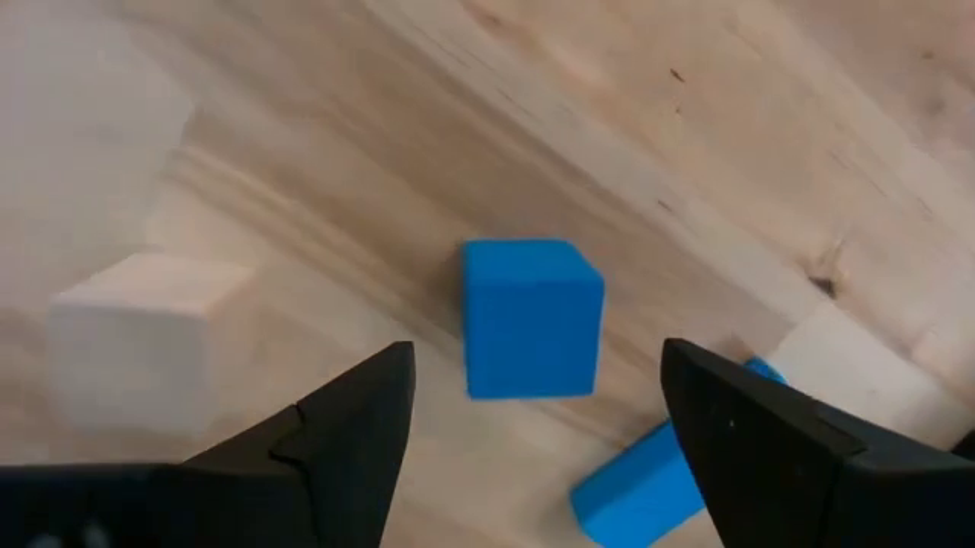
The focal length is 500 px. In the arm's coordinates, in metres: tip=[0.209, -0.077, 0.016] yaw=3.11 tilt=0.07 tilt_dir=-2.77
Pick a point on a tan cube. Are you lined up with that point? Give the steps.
Tan cube: at (145, 343)
Going straight down, the gripper lands at: (542, 355)
Offset right in the picture ≈ -0.082 m
Offset up in the picture ≈ 0.007 m
Picture right, in the arm's axes = (cos(yaw), sin(yaw)) = (cos(3.11), sin(3.11)) = (-1.000, 0.032)
Picture up, in the arm's axes = (-sin(yaw), cos(yaw)) = (-0.032, -1.000)
Move = offset right * picture right + offset up * picture up = -0.082 * (-1.000, 0.032) + 0.007 * (-0.032, -1.000) = (0.082, -0.010) m
Target = tip + move = (0.209, -0.077) + (0.082, -0.010) = (0.291, -0.087) m
Length of the move = sqrt(0.082^2 + (-0.010)^2) = 0.083 m
Lined up (within 0.02 m)? 0.083 >= 0.02, so no
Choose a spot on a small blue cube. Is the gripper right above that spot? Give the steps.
Small blue cube: at (530, 317)
Going straight down, the gripper lands at: (542, 355)
Offset right in the picture ≈ -0.003 m
Offset up in the picture ≈ 0.009 m
Picture right, in the arm's axes = (cos(yaw), sin(yaw)) = (cos(3.11), sin(3.11)) = (-1.000, 0.032)
Picture up, in the arm's axes = (-sin(yaw), cos(yaw)) = (-0.032, -1.000)
Move = offset right * picture right + offset up * picture up = -0.003 * (-1.000, 0.032) + 0.009 * (-0.032, -1.000) = (0.003, -0.009) m
Target = tip + move = (0.209, -0.077) + (0.003, -0.009) = (0.212, -0.086) m
Length of the move = sqrt(0.003^2 + (-0.009)^2) = 0.009 m
Lined up (within 0.02 m)? 0.009 < 0.02, so yes
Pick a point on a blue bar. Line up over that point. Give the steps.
Blue bar: at (661, 472)
Going straight down, the gripper lands at: (542, 355)
Offset right in the picture ≈ 0.041 m
Offset up in the picture ≈ -0.053 m
Picture right, in the arm's axes = (cos(yaw), sin(yaw)) = (cos(3.11), sin(3.11)) = (-1.000, 0.032)
Picture up, in the arm's axes = (-sin(yaw), cos(yaw)) = (-0.032, -1.000)
Move = offset right * picture right + offset up * picture up = 0.041 * (-1.000, 0.032) + (-0.053) * (-0.032, -1.000) = (-0.039, 0.054) m
Target = tip + move = (0.209, -0.077) + (-0.039, 0.054) = (0.170, -0.023) m
Length of the move = sqrt((-0.039)^2 + 0.054^2) = 0.067 m
Lined up already (within 0.02 m)? 0.067 >= 0.02, so no
